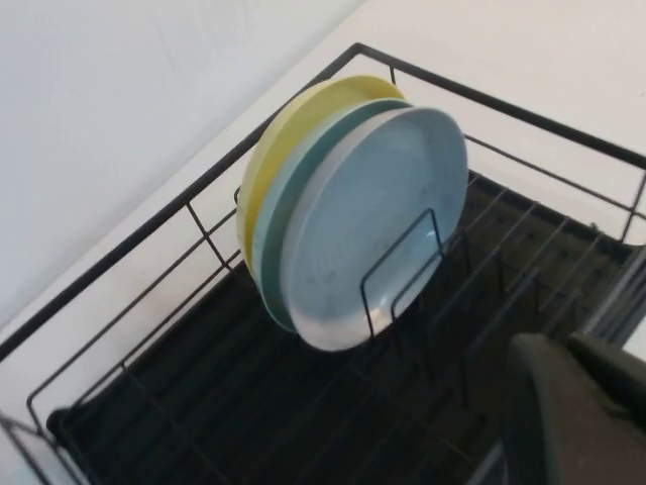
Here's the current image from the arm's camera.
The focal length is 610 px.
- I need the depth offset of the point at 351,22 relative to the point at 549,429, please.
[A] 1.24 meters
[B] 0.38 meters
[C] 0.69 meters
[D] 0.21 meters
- C
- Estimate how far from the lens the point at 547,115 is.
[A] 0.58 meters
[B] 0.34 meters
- A
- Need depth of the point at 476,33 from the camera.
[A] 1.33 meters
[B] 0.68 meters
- B
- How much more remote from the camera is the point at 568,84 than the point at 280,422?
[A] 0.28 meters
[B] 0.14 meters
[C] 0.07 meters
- B
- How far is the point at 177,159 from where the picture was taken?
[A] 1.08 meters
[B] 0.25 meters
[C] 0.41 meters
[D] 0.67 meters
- D
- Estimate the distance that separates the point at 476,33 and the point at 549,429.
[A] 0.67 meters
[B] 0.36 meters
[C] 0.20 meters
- A
